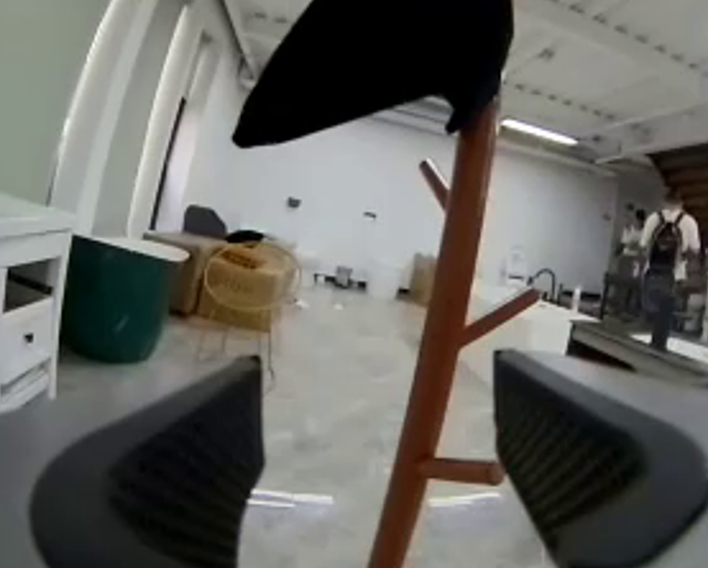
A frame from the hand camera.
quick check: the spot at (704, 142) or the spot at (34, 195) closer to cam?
The spot at (34, 195)
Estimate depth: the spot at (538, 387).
Roughly 0.3ft
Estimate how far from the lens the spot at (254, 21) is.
Roughly 10.9ft
